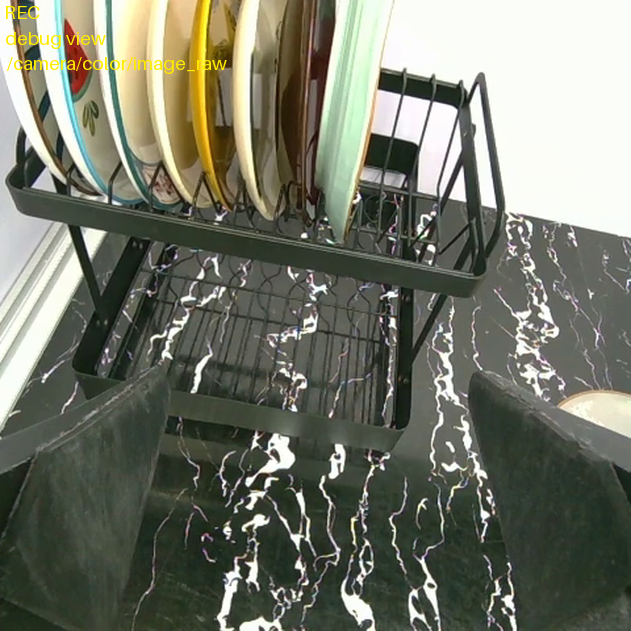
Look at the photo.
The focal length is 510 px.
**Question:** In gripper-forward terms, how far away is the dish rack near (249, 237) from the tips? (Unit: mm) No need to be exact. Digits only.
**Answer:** 129

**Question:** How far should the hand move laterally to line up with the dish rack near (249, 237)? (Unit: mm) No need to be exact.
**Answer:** 42 to the left

